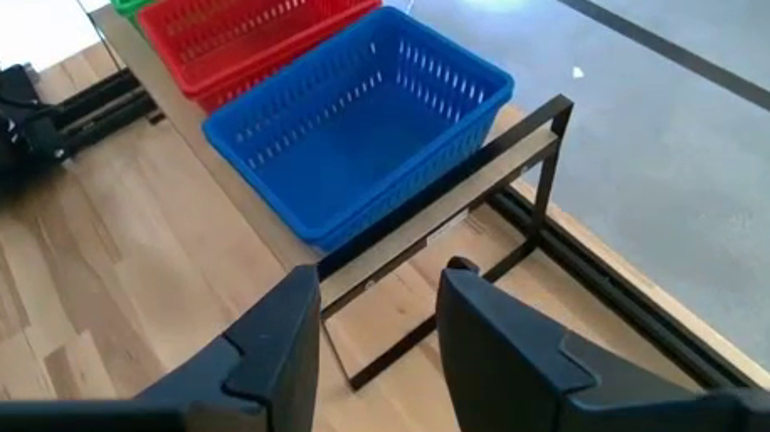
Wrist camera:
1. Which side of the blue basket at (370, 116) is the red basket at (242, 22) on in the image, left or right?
left
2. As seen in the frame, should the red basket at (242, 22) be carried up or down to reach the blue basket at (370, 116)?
down
